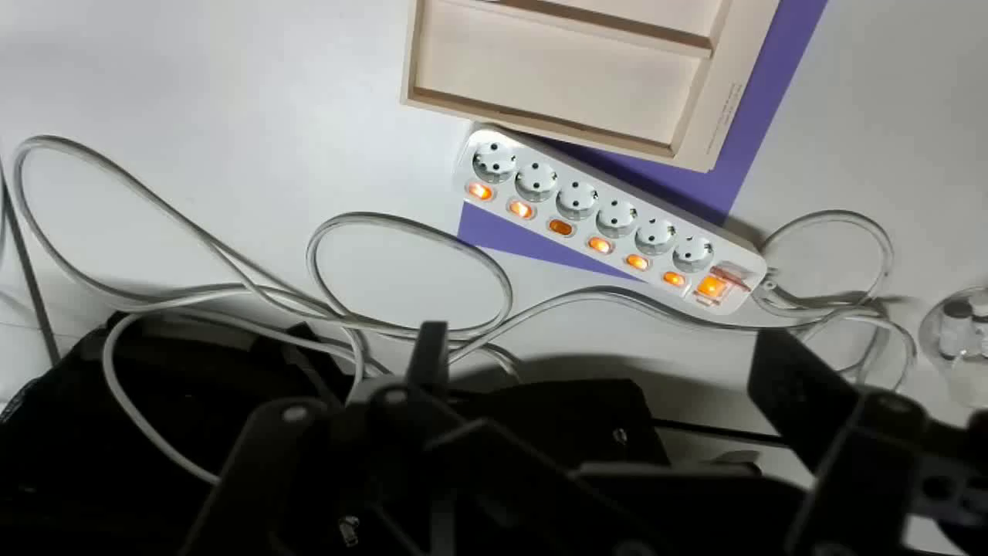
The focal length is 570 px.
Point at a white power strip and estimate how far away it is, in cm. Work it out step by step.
Location: (515, 178)
Edge pixels: (460, 154), (750, 292)
Span in the image = √((750 - 460)² + (292 - 154)²) = 321 px
Real span ≈ 31.2 cm
Distance = focal length × real span / span in the image = 570 × 31.2 / 321 = 55.4 cm
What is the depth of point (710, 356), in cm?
65.4
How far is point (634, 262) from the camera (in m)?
0.557
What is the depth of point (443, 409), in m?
0.111
